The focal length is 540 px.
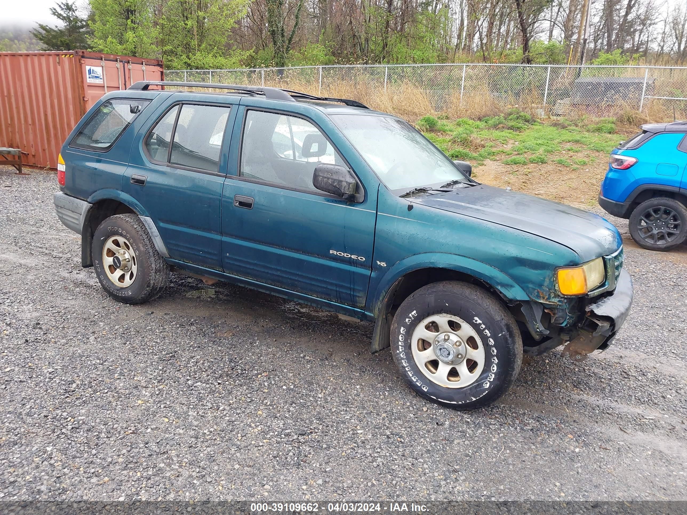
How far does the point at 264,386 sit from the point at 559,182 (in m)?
9.69

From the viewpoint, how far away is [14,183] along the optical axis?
10.9 m

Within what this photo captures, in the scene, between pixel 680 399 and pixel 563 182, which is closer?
pixel 680 399

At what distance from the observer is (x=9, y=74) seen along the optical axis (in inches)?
474

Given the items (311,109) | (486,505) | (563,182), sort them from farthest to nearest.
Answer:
1. (563,182)
2. (311,109)
3. (486,505)

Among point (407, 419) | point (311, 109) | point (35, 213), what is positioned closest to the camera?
point (407, 419)

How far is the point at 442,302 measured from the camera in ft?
10.7

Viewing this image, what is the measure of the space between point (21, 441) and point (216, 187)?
6.75 feet

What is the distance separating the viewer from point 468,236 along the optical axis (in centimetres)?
317

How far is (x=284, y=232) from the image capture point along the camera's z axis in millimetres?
3768

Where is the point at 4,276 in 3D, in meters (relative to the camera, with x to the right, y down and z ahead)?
(-3.44, 0.19, 5.46)

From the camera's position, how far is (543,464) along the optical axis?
2.88m

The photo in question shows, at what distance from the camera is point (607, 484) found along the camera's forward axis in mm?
2730

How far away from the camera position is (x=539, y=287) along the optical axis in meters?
3.00

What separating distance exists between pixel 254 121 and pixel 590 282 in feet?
8.40

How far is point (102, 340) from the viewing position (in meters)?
4.11

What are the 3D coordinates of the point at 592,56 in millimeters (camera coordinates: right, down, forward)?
(16527, -13376, 35750)

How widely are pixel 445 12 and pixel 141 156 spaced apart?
1028 inches

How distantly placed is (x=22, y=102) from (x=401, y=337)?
12.3 metres

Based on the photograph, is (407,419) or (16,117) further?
(16,117)

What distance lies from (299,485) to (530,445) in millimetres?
1340

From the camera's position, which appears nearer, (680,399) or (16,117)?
(680,399)

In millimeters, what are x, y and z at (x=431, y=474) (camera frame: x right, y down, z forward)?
(453, 1119, 2770)
